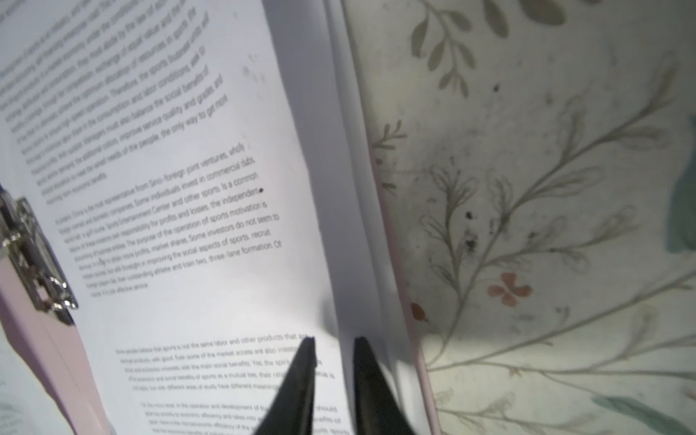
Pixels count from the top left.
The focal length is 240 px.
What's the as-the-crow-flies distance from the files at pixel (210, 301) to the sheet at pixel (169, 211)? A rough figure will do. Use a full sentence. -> The estimated distance from the sheet at pixel (169, 211) to the files at pixel (210, 301) is 4 cm.
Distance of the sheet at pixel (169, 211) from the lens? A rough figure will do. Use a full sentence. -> The camera is separated from the sheet at pixel (169, 211) by 11 cm.
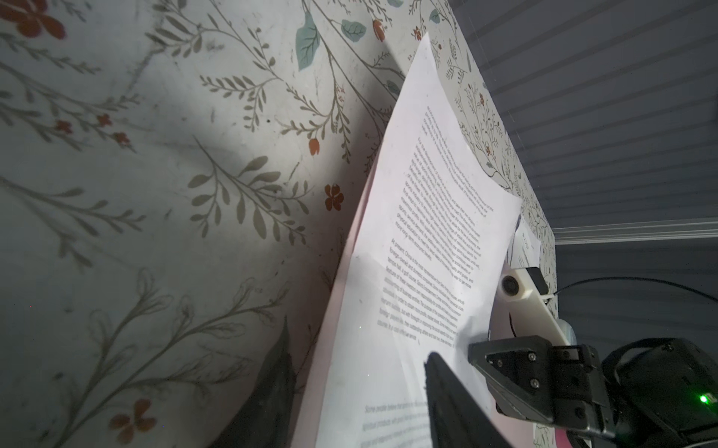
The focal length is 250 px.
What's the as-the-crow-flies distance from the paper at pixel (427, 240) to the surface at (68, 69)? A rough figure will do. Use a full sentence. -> The estimated distance from the surface at (68, 69) to the paper at pixel (427, 240) is 19 cm.
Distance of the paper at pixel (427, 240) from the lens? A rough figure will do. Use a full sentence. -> The camera is separated from the paper at pixel (427, 240) by 19 cm.
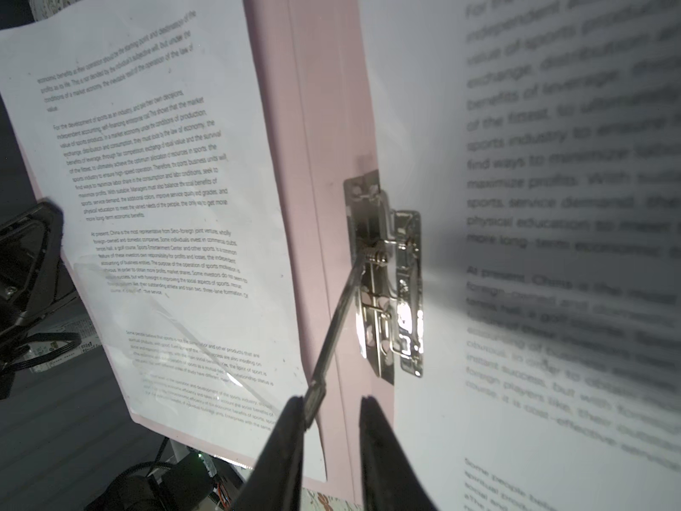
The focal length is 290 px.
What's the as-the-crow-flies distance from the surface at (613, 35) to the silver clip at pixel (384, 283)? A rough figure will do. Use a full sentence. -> The estimated distance from the silver clip at pixel (384, 283) to the surface at (613, 35) is 9 cm.
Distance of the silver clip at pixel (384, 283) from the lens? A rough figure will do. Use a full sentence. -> The camera is separated from the silver clip at pixel (384, 283) by 12 cm.
